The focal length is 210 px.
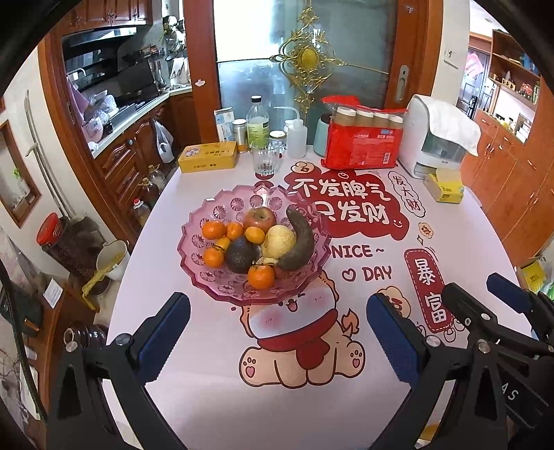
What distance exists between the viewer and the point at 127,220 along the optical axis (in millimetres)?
1179

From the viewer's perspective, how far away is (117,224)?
106.4 cm

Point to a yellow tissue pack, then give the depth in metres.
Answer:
[445, 189], 0.521 metres

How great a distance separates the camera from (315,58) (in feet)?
1.662

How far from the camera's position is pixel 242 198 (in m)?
0.465

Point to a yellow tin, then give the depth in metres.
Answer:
[208, 158], 0.596 metres

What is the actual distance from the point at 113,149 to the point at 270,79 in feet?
3.680

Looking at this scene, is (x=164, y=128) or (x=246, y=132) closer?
(x=246, y=132)

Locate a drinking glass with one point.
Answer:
[266, 159]

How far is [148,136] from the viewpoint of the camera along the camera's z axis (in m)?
1.397

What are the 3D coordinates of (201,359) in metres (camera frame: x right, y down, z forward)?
(-0.123, 0.205, 0.294)

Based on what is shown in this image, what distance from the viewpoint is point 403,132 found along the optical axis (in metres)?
0.593

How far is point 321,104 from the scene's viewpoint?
0.637 m

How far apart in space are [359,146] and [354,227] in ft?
0.884

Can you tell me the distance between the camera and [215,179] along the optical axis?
0.596 meters

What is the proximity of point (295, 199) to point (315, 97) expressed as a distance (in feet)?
1.476

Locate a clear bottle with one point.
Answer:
(258, 123)

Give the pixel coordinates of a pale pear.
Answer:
(279, 241)

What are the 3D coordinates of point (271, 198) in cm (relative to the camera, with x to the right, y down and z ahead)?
(-0.8, -8.1, 46.3)

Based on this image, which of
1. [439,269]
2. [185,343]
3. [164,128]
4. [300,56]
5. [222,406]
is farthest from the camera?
[164,128]

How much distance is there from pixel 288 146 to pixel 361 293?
19.69 inches

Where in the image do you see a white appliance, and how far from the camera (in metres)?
[421,138], 0.512 metres

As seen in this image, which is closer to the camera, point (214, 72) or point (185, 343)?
point (185, 343)
